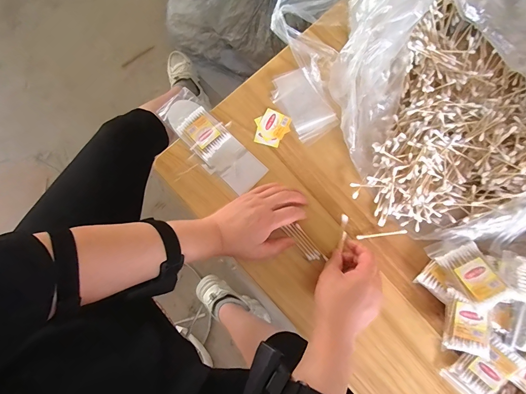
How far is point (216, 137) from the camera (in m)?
0.487
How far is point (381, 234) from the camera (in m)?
0.456
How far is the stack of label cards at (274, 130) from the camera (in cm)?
49.5
